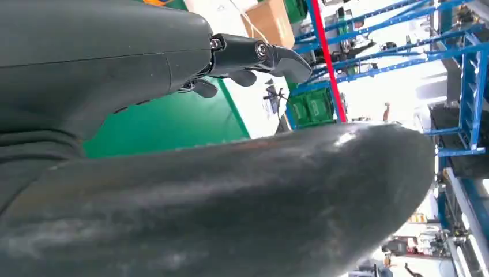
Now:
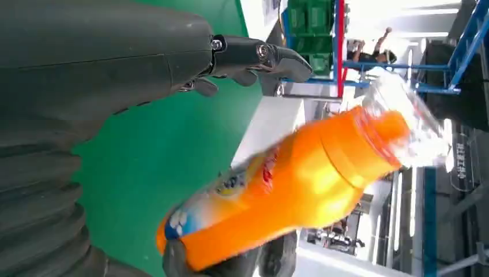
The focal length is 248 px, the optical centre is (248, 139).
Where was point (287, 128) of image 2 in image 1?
hidden
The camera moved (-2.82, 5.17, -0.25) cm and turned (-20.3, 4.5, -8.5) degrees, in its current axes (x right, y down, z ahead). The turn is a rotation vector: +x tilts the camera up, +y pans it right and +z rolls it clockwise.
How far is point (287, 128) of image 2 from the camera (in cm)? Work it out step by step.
Match in image 1: hidden, so can't triangulate
Depth ≈ 163.0 cm
